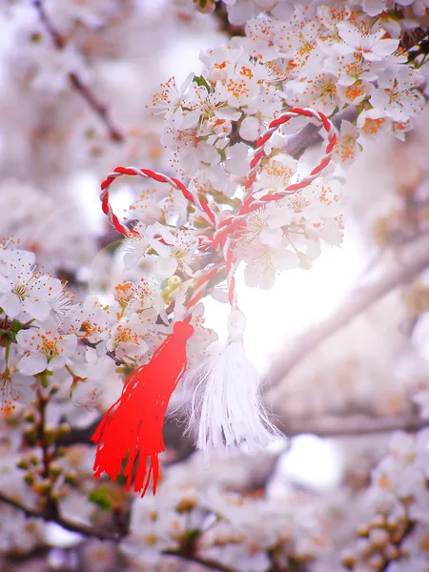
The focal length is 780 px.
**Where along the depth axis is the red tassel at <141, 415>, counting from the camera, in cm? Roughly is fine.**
27 cm

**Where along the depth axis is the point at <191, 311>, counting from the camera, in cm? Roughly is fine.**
27 cm

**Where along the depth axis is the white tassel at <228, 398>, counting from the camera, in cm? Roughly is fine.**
25 cm

